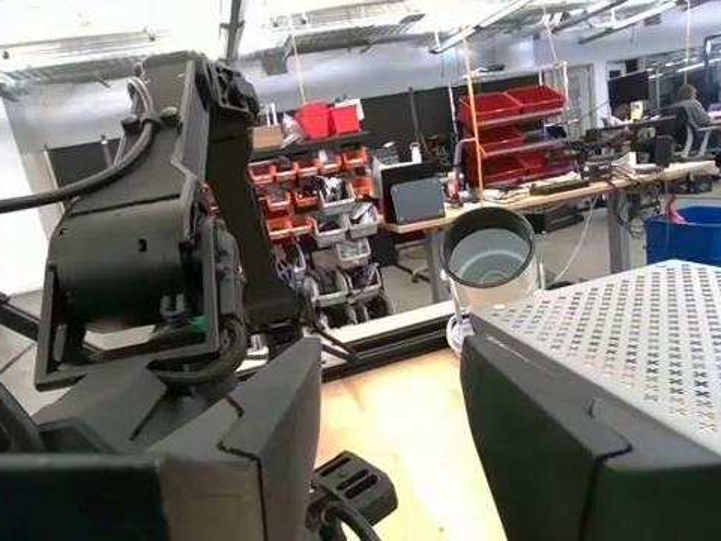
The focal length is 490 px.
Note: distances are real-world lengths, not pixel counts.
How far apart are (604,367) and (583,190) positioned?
2.462 metres

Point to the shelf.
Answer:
[687, 338]

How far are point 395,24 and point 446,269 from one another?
476.8cm

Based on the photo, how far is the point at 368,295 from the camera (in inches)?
92.41

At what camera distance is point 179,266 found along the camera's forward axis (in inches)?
8.11

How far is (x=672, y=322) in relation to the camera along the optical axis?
0.344m

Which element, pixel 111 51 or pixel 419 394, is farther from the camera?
pixel 111 51

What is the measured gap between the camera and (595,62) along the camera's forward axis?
513.7cm

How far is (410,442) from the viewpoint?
490 millimetres

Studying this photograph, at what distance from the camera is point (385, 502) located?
0.981ft

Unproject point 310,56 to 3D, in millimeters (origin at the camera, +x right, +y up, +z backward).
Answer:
(-498, 2095, -4731)

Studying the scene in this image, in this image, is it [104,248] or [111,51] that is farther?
[111,51]

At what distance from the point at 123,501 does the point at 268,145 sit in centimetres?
225.4

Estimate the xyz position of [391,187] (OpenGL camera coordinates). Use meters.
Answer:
(0.139, 0.386, -2.259)

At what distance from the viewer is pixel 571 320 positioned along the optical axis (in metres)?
0.375

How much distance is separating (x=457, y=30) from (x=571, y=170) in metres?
2.536

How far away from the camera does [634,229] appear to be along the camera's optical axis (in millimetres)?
3148

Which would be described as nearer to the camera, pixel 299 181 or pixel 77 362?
pixel 77 362
